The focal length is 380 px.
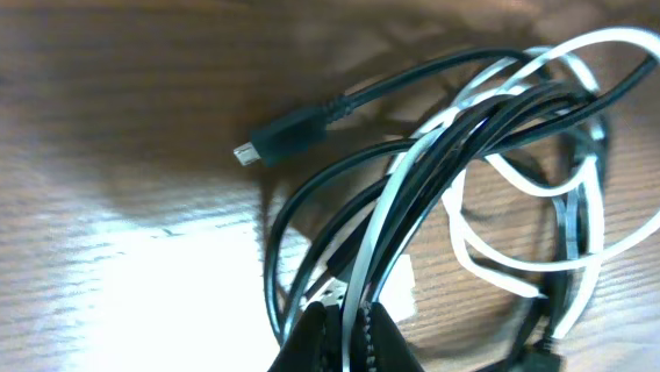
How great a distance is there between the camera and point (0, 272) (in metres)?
0.11

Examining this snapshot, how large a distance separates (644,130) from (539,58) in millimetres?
76

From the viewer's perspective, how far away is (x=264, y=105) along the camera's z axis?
113 millimetres

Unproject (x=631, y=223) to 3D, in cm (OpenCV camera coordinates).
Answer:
(14.8, 1.9, 17.6)

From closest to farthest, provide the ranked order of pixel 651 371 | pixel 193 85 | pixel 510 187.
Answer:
pixel 193 85 < pixel 510 187 < pixel 651 371

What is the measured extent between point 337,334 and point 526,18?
0.401ft

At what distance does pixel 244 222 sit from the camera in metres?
0.12

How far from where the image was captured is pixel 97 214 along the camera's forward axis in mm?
110

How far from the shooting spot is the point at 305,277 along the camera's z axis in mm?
121

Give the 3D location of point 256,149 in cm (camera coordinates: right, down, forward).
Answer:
(-2.2, -1.1, 11.4)

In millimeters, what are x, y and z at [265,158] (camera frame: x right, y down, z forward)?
(-19, -8, 116)

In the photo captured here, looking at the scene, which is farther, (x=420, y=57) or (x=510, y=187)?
(x=510, y=187)

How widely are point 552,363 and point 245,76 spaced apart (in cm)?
18.2

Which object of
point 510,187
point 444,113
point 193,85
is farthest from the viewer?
point 510,187

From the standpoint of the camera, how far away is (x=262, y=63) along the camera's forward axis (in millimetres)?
110

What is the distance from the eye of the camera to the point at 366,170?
0.13 m

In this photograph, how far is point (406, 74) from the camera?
12.1 cm

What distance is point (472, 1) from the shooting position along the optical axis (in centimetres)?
12.1

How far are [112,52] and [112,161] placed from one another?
2.9 centimetres

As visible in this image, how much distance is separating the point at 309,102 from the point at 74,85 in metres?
0.06

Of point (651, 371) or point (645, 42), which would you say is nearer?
point (645, 42)

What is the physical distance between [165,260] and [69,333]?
3.6 centimetres

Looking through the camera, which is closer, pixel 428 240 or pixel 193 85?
pixel 193 85
